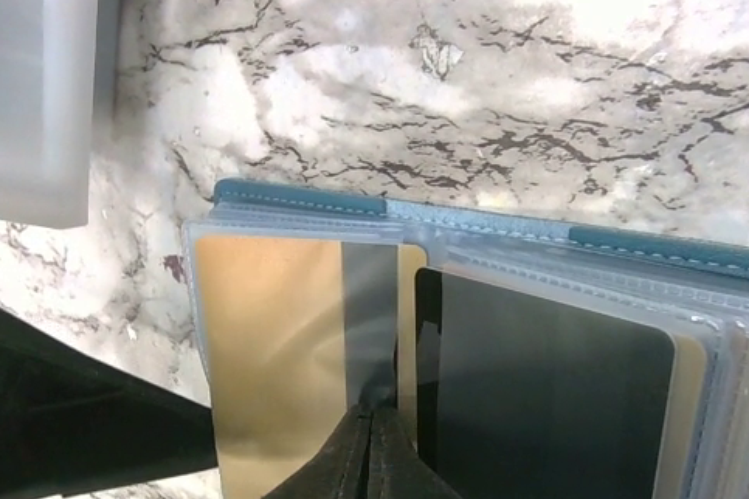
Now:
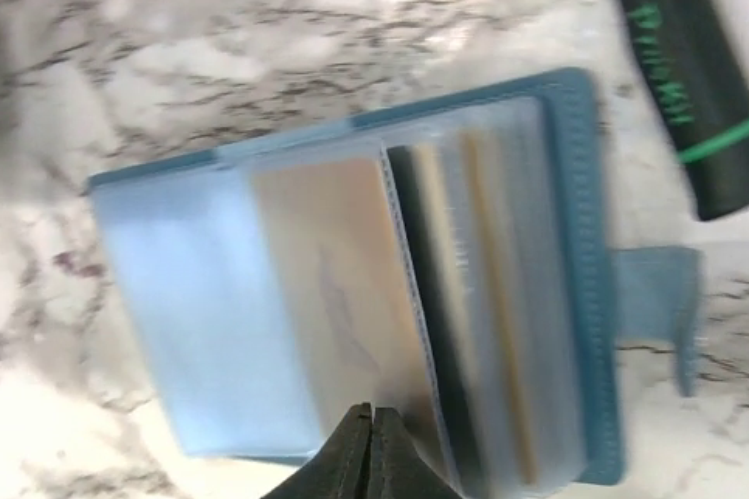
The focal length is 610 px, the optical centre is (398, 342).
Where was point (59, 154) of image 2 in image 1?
[194, 148]
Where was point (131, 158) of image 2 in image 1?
[273, 173]
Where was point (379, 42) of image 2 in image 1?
[656, 105]
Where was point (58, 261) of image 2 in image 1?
[167, 262]
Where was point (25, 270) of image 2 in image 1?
[132, 261]
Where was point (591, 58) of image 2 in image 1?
out of view
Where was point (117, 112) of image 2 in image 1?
[268, 116]
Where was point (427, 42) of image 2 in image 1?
[732, 120]
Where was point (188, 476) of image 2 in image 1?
out of view
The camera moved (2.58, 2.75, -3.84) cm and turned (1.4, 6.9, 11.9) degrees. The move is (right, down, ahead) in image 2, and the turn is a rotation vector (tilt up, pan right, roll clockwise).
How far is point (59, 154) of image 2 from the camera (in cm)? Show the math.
Same point in image 1: (194, 148)
Lens distortion: small
Without the rotation = (194, 148) rotated by (-1.4, -6.9, -11.9) degrees = (74, 210)
Parallax in y = 210 - 154 = 56 px
Pixels from centre = 210 - 342 = -132 px
Depth = (focal length · move down - pixels from centre · move ahead) / parallax = (610 · 2.75 - (-132) · (-3.84)) / 56 = (1677.5 - 506.88) / 56 = 1170.62 / 56 = 20.9 cm
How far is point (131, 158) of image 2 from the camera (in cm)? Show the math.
Same point in image 1: (273, 173)
Lens distortion: small
Without the rotation = (273, 173) rotated by (-1.4, -6.9, -11.9) degrees = (164, 221)
Parallax in y = 221 - 158 = 63 px
Pixels from centre = 221 - 342 = -121 px
Depth = (focal length · move down - pixels from centre · move ahead) / parallax = (610 · 2.75 - (-121) · (-3.84)) / 63 = (1677.5 - 464.64) / 63 = 1212.86 / 63 = 19.3 cm
